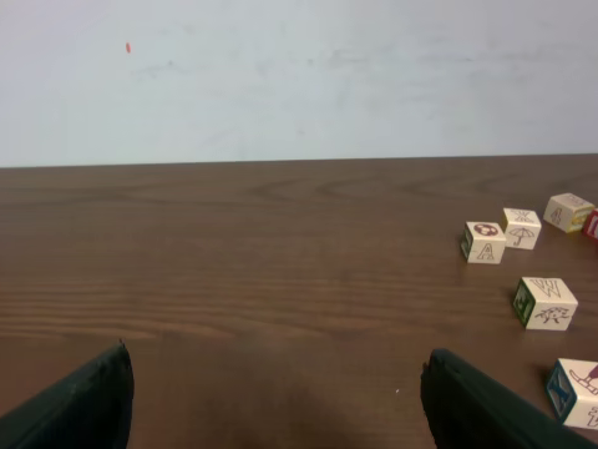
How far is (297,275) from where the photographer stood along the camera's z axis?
38.4cm

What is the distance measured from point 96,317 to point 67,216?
0.200m

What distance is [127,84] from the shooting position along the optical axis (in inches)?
21.24

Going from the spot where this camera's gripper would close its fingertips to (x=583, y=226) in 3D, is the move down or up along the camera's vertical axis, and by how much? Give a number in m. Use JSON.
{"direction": "up", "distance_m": 0.032}

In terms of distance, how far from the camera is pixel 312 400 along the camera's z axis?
273 mm

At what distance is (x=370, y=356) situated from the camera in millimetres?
305

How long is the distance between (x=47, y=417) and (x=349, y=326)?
285mm

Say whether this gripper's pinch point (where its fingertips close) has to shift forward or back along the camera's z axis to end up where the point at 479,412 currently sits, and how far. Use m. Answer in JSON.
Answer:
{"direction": "back", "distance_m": 0.022}

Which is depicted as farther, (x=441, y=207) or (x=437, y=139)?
(x=437, y=139)

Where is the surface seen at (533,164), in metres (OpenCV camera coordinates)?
(0.335, -0.086, 0.593)

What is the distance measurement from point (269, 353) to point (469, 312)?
0.558 ft

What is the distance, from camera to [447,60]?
543 mm

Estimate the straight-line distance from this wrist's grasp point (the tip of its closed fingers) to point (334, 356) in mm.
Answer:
222

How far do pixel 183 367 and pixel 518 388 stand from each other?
236 mm

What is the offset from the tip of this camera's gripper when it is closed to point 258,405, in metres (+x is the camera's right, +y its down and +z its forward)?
(-0.021, 0.087, 0.174)

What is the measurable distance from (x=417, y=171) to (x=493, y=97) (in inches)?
5.69

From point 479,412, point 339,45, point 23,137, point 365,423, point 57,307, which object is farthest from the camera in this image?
point 23,137

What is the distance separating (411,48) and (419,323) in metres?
0.372

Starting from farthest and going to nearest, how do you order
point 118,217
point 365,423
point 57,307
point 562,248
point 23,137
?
point 23,137, point 118,217, point 562,248, point 57,307, point 365,423

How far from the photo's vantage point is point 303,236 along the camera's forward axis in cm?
44.0

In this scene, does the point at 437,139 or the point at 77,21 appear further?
the point at 437,139

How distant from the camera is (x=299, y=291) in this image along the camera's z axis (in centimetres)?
36.5

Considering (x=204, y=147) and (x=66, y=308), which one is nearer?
(x=66, y=308)

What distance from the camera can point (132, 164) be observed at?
1.983 ft

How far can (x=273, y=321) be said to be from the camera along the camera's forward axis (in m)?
0.334

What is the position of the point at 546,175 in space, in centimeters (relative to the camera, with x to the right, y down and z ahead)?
(33.6, -6.7, 56.5)

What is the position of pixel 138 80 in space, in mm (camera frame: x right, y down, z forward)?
(-218, -196, 538)
